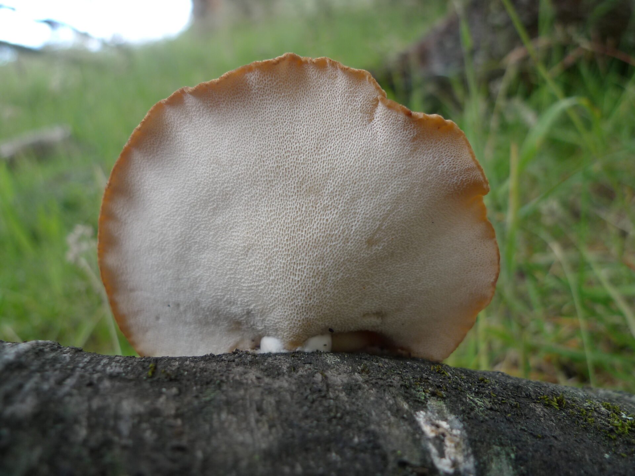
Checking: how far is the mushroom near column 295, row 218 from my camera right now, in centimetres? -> around 10.3 cm
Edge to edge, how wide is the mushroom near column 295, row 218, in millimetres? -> around 78 mm
